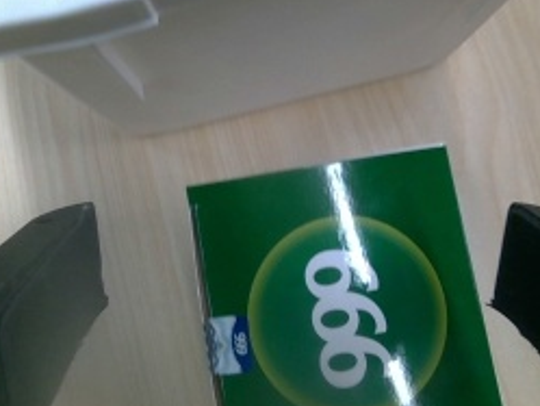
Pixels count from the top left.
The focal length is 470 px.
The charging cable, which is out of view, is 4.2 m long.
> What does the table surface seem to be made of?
Light-coloured wood or wood laminate
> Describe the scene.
A shiny green box printed with a yellowish ring and large white digits lies on a pale wood-grain surface between two dark gripper fingers. Behind it, at the top of the view, is part of a whitish plastic container.
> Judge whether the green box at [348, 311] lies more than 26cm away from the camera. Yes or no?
No.
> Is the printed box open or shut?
Shut
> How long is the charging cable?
The charging cable is 4.2 m long.
